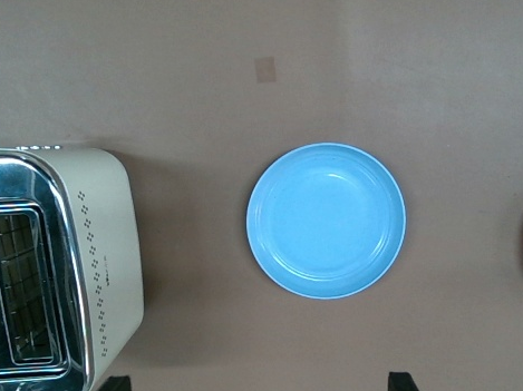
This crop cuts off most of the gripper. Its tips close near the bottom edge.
The in-plane displacement between the gripper axis and the blue plate at (326, 222) amounts to 55 mm right and 26 mm up.
The depth at the toaster at (25, 284) is 395 mm.
The approach-axis offset between the TCP and the blue plate at (326, 222) is 391 mm.
The left/right displacement of the toaster at (25, 284) relative to the tool tip is 234 mm left.
